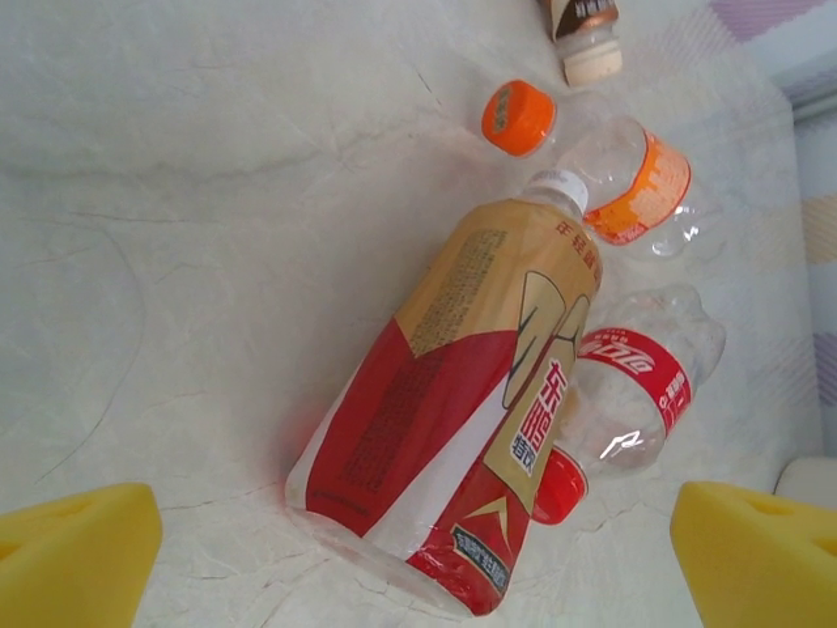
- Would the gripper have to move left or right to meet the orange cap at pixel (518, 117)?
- right
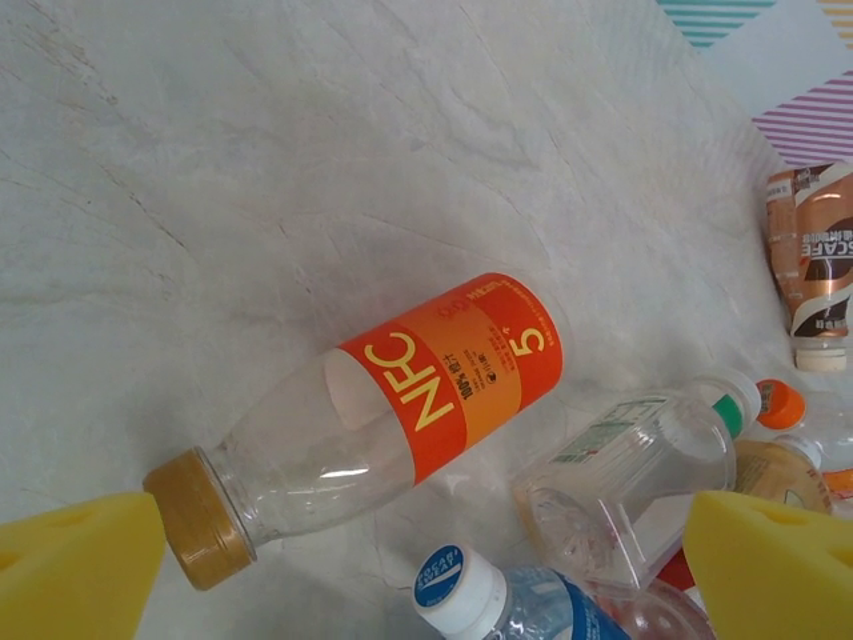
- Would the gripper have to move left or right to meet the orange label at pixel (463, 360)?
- right
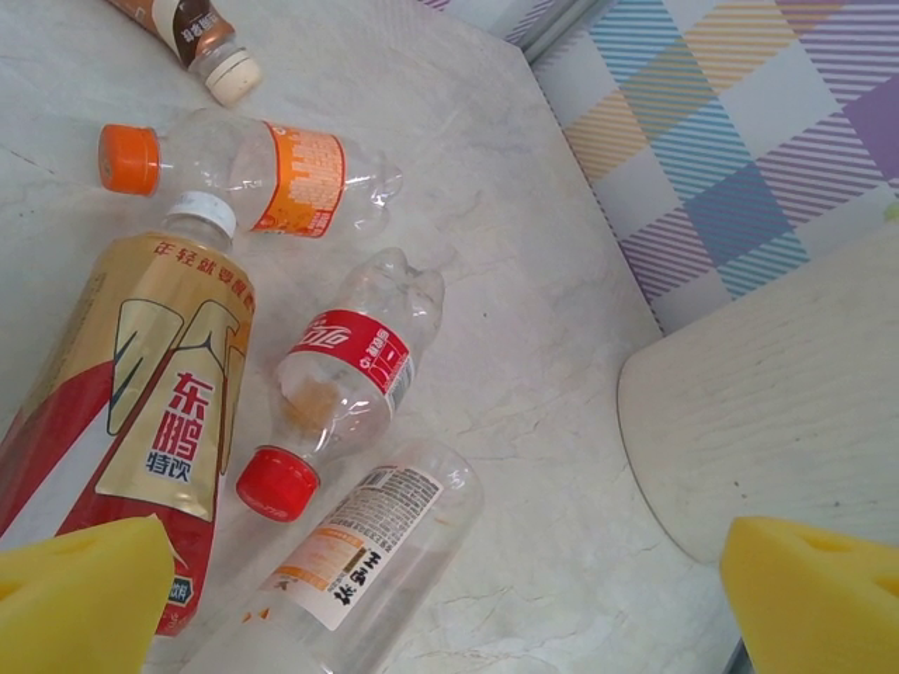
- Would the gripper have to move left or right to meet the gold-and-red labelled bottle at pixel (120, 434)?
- left
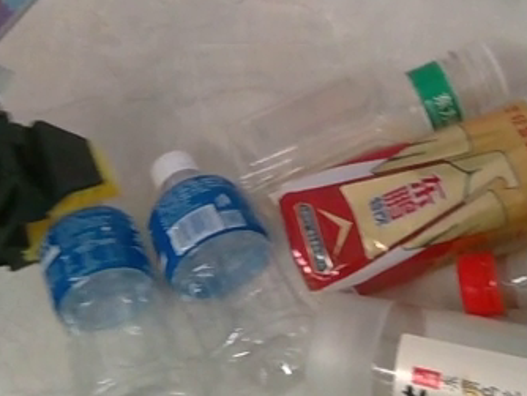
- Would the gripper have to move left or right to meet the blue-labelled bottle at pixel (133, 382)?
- left
